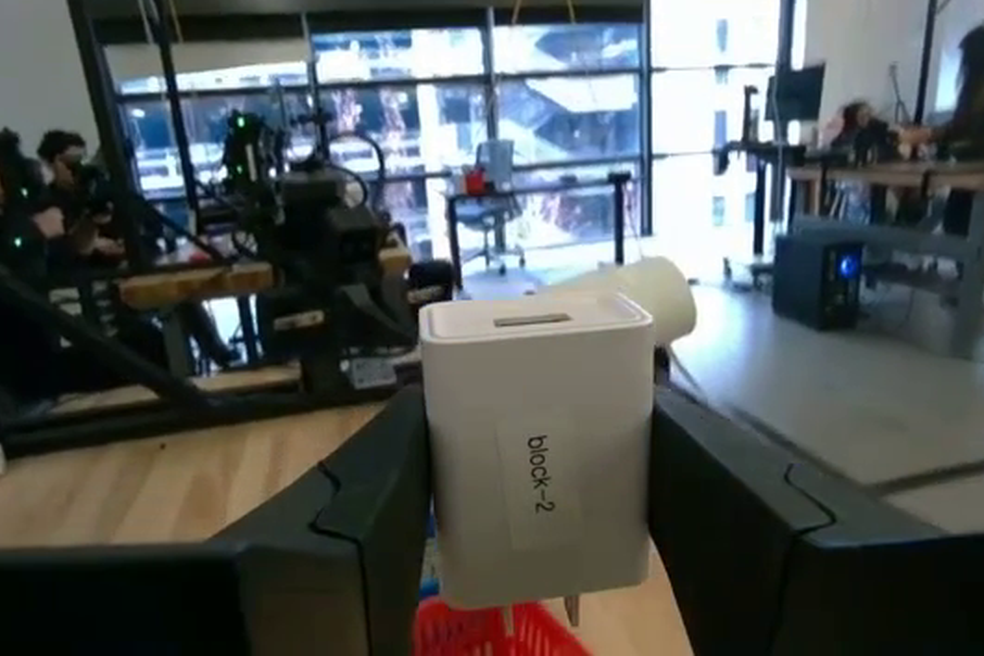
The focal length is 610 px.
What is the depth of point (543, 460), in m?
0.094
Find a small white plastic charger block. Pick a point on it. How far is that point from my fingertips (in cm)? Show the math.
Where the fingertips would meet: at (547, 420), depth ≈ 10.9 cm
Small white plastic charger block: at (536, 360), depth ≈ 9.1 cm
Ahead = object depth − fingertip depth = 9.1 − 10.9 = -1.8 cm
Right of the fingertips ≈ -0.3 cm
Down from the fingertips ≈ -1.2 cm
Total distance = √(ahead² + right² + down²) = √((-1.8)² + (-0.3)² + (-1.2)²) = 2.2 cm
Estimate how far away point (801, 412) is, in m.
2.353
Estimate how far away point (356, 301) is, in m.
0.515
